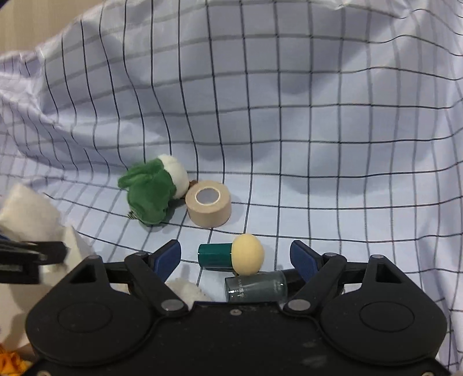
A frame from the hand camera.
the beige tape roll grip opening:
1.7 inches
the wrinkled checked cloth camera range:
7.6 inches
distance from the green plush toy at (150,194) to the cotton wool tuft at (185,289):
3.6 inches
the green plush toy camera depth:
7.3 inches
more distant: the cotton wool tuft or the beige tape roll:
the beige tape roll
